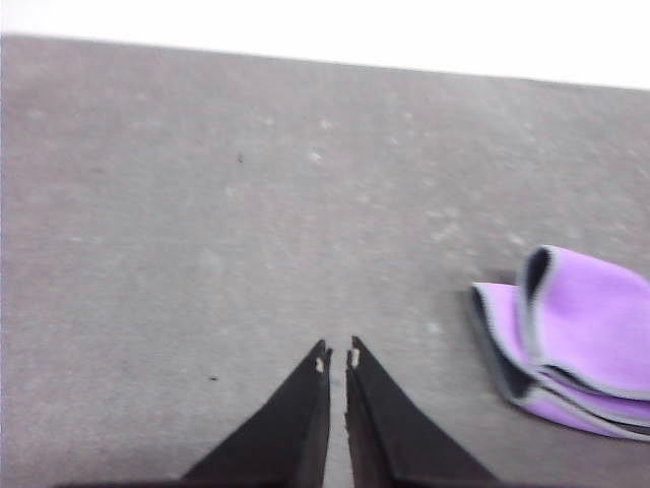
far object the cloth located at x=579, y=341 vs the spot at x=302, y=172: spot at x=302, y=172
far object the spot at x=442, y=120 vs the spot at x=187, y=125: spot at x=442, y=120
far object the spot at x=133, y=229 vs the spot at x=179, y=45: spot at x=179, y=45
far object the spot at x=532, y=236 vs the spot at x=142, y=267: spot at x=532, y=236
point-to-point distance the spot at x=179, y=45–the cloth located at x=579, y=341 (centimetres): 61.7
